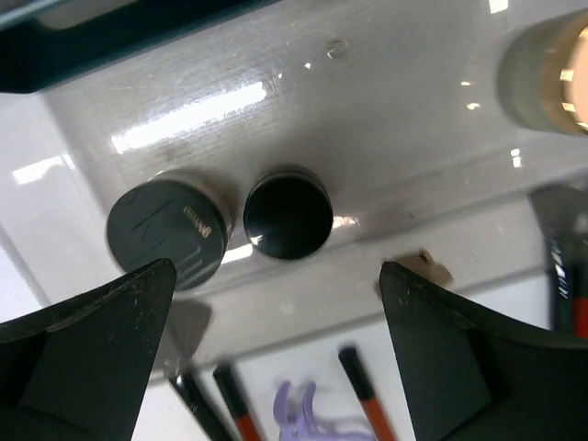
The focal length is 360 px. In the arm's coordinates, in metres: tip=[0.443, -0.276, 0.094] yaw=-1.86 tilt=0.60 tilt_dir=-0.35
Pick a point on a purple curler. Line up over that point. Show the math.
Purple curler: at (297, 427)
Going straight down, the gripper lands at: (276, 242)
Error right in the picture: about 0.014 m
Error up in the picture: about -0.147 m
Picture right, in the arm's axes = (cos(yaw), sin(yaw)) = (cos(-1.86), sin(-1.86)) = (-0.285, -0.958)
Picture up, in the arm's axes = (-sin(yaw), cos(yaw)) = (0.958, -0.285)
Move = error right * picture right + error up * picture up = 0.014 * (-0.285, -0.958) + (-0.147) * (0.958, -0.285) = (-0.145, 0.028) m
New position = tip + move = (0.443, -0.276) + (-0.145, 0.028) = (0.298, -0.248) m
Distance to move = sqrt((-0.145)^2 + 0.028^2) = 0.148 m
Lined up to begin with (within 0.02 m)? 0.148 >= 0.02, so no
